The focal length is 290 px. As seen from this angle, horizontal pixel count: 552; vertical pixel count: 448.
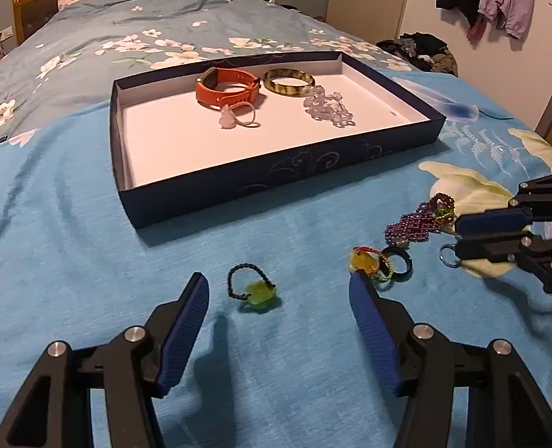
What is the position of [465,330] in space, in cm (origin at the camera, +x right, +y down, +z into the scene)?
(11.1, 6.6, 13.5)

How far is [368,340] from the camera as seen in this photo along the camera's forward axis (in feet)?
0.302

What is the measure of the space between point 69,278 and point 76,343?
0.042 meters

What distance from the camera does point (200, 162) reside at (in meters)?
0.208

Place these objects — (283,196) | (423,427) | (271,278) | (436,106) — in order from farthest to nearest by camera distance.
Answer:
1. (436,106)
2. (283,196)
3. (271,278)
4. (423,427)

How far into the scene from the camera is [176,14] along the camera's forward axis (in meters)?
1.036

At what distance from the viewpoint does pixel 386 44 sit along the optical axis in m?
1.451

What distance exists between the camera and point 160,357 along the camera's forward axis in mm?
71

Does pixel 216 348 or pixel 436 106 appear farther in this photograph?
pixel 436 106

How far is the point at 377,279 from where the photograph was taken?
0.154 m

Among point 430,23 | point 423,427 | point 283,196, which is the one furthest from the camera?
point 430,23

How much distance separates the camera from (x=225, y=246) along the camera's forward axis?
16.3cm

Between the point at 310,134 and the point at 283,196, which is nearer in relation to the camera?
the point at 283,196

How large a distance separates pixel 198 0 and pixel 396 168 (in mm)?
1685

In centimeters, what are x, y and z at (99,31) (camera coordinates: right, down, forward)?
(-59.4, -62.5, 65.4)

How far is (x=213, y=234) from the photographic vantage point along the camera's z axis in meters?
0.168

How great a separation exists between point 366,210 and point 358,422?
13.5cm

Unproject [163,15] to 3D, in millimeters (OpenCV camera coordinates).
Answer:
(-534, -962, 1005)

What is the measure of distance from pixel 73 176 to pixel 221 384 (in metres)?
0.190

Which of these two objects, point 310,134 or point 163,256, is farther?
point 310,134

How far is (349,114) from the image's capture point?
27.2 cm

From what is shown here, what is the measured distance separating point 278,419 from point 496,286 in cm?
16.5

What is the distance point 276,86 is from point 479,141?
0.865 ft
